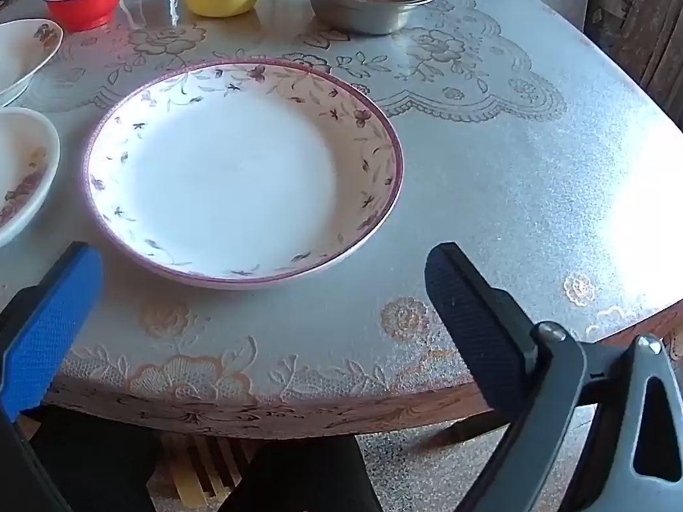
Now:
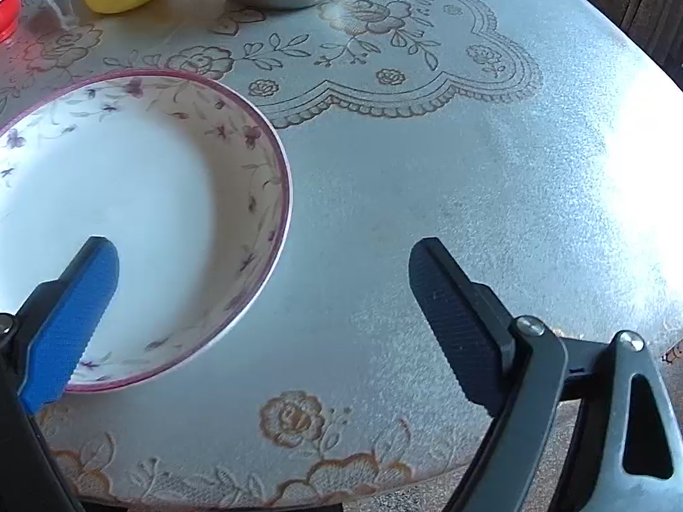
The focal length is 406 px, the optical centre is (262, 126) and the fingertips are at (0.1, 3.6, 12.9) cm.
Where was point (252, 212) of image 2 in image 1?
[366, 170]
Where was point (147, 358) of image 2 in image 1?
[295, 265]
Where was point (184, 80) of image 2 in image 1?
[304, 72]
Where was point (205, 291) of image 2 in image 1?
[335, 222]
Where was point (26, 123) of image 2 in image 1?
[158, 89]
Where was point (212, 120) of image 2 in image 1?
[325, 105]
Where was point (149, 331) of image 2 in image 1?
[290, 249]
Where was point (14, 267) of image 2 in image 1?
[151, 202]
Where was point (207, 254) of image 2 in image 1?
[332, 197]
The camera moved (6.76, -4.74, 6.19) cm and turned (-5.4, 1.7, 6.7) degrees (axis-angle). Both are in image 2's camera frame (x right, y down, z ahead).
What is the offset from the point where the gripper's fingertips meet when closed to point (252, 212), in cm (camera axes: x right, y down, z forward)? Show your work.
In image 1: (366, 170)
Lens distortion: small
Without the rotation = (366, 170) rotated by (5.4, -1.7, -6.7) degrees = (355, 120)
Shift in x = 355 − 252 = 103 px
Pixels from centre = 355 − 262 = 93 px
Depth = (focal length × move right − pixels from centre × move ahead) ÷ shift = (406 × 6.76 − 93 × 6.19) ÷ 103 = (2744.56 − 575.67) ÷ 103 = 2168.89 ÷ 103 = 21.1 cm
Right of the camera ≈ -0.5 cm
Down from the camera ≈ 4.6 cm
From the fingertips = (right, down, depth) − fingertips = (-0.5, 4.6, 21.1) − (0.1, 3.6, 12.9) = (-0.6, 1.0, 8.2) cm
Between the fingers? no
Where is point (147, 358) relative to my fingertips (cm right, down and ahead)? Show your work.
In image 1: (295, 265)
Lens distortion: too large to triangulate
Depth ≈ 14.7 cm
Right of the camera ≈ -4.9 cm
Down from the camera ≈ 9.9 cm
From the fingertips = (right, down, depth) − fingertips = (-4.9, 9.9, 14.7) − (0.1, 3.6, 12.9) = (-5.0, 6.3, 1.8) cm
Between the fingers? no
